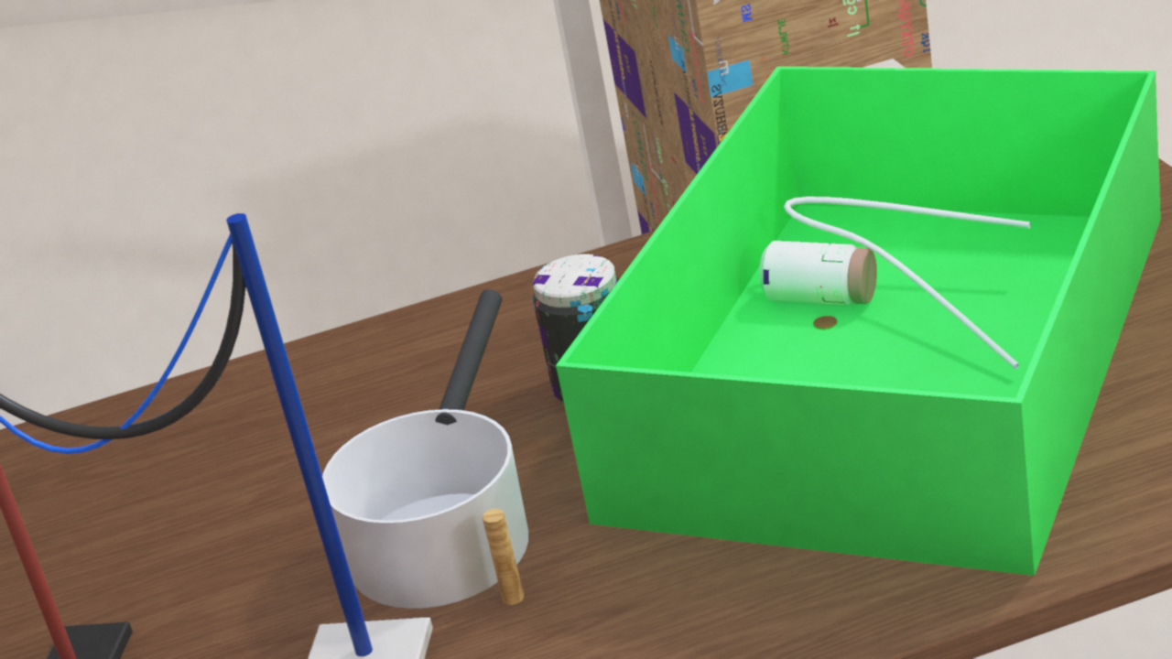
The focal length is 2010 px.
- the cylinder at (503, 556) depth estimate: 1.70 metres
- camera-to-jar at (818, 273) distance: 2.02 metres
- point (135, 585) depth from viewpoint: 1.85 metres
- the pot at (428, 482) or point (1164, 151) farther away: point (1164, 151)
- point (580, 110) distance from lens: 3.42 metres
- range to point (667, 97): 3.28 metres
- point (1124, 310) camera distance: 1.94 metres
